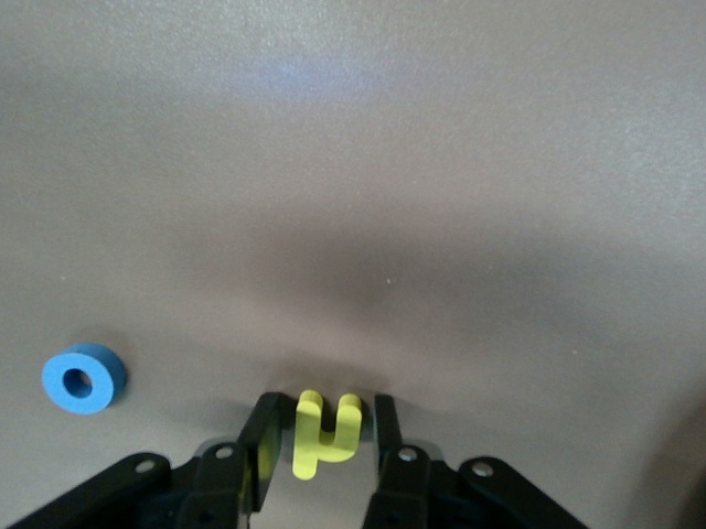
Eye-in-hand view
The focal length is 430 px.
closer one? the spot at pixel (93, 285) / the spot at pixel (420, 471) the spot at pixel (420, 471)
Estimate the true distance between the spot at pixel (93, 285) and the spot at pixel (420, 471). [m] 0.122m or so.
Checking: how far is the spot at pixel (424, 428) from the spot at pixel (676, 339)? [m] Around 0.094m, point to point.
What depth would a depth sensor at the camera report for the spot at pixel (163, 74)? [m] Looks like 0.127m.
Camera distance of the spot at pixel (75, 453)? [m] Maybe 0.165m.
